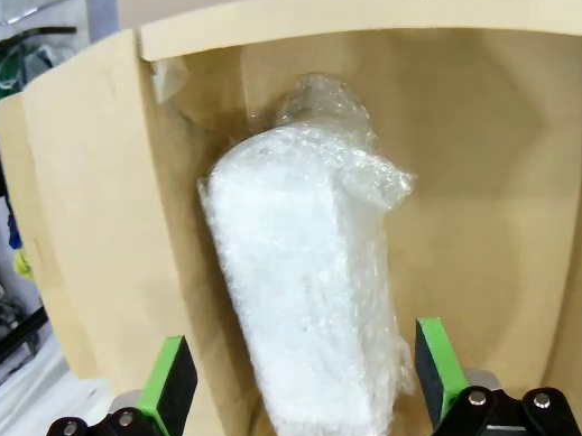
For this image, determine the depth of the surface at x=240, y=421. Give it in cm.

Approximately 19.7 cm.

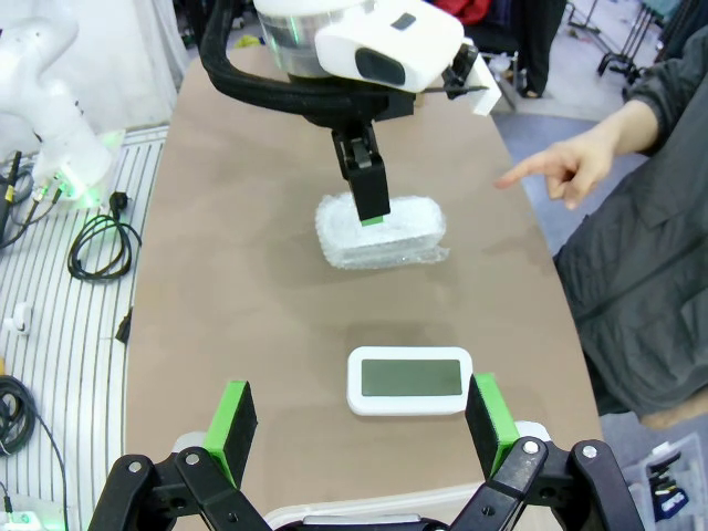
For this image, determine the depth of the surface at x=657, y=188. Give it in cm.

Approximately 43.9 cm.

